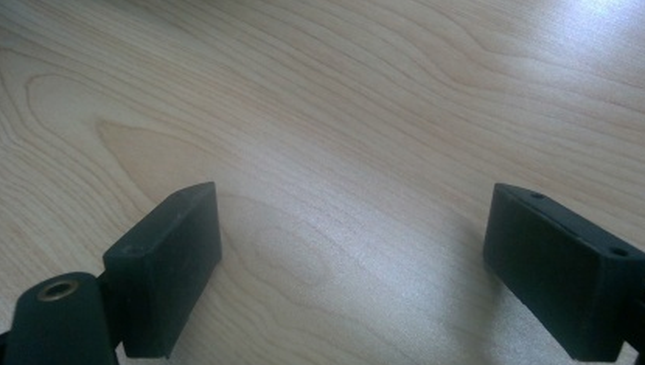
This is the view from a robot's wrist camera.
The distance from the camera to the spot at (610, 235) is 0.061 m.
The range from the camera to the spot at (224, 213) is 0.108 m.
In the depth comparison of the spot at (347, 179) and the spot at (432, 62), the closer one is the spot at (347, 179).
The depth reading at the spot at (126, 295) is 0.061 m.
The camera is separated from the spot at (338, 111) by 0.128 m.
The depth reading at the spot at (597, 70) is 0.138 m.
